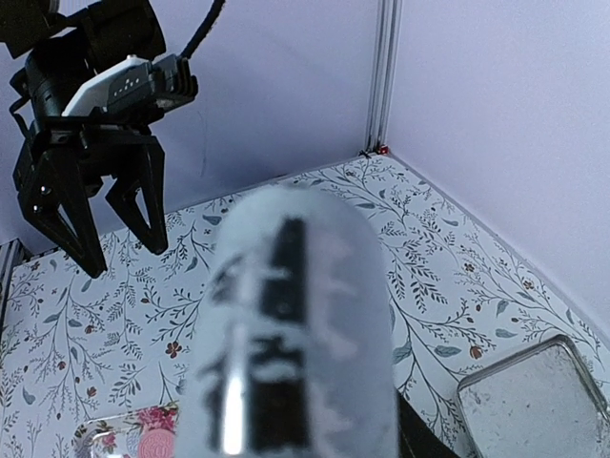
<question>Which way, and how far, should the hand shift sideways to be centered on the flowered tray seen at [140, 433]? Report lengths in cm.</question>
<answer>Left by 15.3 cm</answer>
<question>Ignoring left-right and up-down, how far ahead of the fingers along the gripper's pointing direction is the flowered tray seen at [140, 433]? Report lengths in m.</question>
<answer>0.066 m</answer>
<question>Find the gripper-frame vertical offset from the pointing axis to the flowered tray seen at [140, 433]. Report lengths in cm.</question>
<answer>Down by 18.2 cm</answer>
